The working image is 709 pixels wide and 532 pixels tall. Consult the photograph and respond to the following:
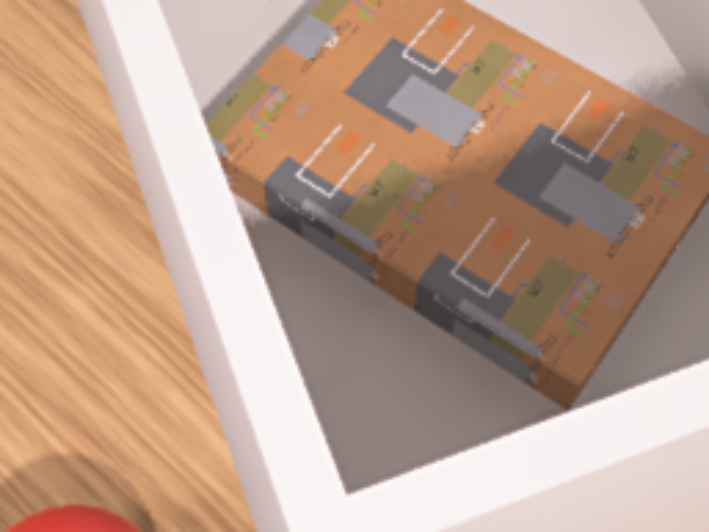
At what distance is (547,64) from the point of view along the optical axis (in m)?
0.52

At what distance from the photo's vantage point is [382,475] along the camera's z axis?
0.47m

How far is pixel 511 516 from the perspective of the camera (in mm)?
256

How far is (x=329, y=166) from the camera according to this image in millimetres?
500

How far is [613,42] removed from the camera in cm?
56.3

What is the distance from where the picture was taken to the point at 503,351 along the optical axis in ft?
1.57

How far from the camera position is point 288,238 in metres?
0.52

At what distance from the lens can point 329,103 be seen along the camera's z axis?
0.51 metres
